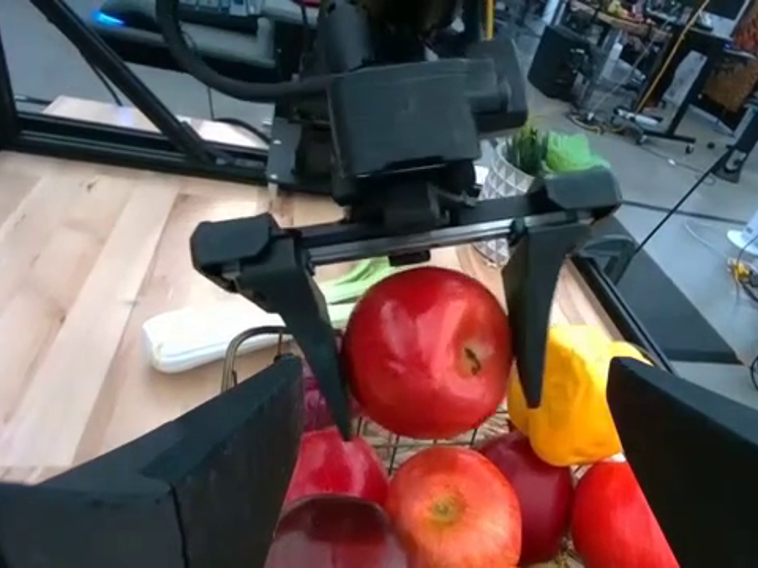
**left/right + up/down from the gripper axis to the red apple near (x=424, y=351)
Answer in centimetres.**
Left by 0.8 centimetres and down by 4.2 centimetres.

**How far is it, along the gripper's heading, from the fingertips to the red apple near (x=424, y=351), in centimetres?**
Around 9.2 centimetres.

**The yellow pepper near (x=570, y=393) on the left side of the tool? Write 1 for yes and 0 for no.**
0

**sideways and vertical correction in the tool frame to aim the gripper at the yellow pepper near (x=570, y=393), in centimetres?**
Right by 7.8 centimetres and down by 10.4 centimetres.

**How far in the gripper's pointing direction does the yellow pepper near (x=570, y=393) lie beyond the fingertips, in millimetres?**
Around 157 millimetres.

